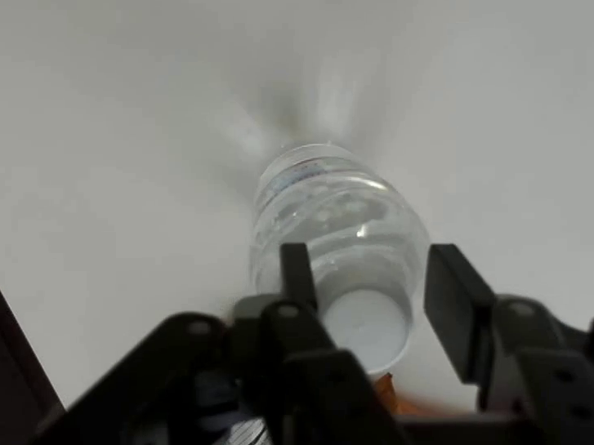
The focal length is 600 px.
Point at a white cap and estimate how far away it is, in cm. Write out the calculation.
Position in the image: (367, 319)
Endpoints: (339, 296), (403, 354)
Span in the image = √((403 - 339)² + (354 - 296)²) = 86 px
Physical span ≈ 2.3 cm
Depth = focal length · physical span / span in the image = 600 · 2.3 / 86 = 16.0 cm
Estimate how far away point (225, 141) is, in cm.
34.0
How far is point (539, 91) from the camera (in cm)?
32.7
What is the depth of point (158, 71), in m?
0.333
